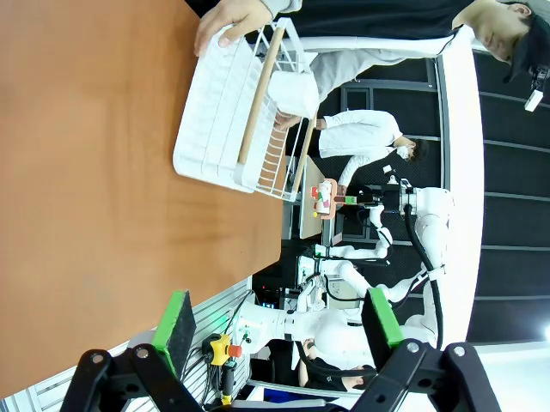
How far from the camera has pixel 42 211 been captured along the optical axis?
0.269m

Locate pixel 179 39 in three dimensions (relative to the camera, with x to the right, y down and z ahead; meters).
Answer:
(-0.174, -0.310, 0.489)

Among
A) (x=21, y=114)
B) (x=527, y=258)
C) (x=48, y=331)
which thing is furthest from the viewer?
(x=527, y=258)

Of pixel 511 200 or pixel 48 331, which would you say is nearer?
pixel 48 331

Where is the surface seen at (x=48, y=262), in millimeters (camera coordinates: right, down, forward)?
(-250, 57, 277)

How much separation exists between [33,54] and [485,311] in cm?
377.2

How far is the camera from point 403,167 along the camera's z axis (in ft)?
9.868

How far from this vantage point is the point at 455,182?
278.0cm

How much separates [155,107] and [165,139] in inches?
2.26

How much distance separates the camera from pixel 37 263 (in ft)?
0.856

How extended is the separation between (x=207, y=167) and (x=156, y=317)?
12.09 inches

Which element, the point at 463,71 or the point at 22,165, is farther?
the point at 463,71

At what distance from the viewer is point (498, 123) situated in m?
2.671

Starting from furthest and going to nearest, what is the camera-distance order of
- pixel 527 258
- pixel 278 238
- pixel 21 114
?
1. pixel 527 258
2. pixel 278 238
3. pixel 21 114

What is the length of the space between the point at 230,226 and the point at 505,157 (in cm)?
325.7

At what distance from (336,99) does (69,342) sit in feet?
11.115

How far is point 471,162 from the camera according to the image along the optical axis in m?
2.733

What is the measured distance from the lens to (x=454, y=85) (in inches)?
108.78

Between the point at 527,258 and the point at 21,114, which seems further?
the point at 527,258

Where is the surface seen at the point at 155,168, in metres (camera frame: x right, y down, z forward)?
(-0.190, -0.067, 0.472)

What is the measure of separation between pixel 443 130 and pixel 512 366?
276.0 cm

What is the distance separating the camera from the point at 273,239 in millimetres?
1185

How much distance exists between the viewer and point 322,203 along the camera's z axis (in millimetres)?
1020
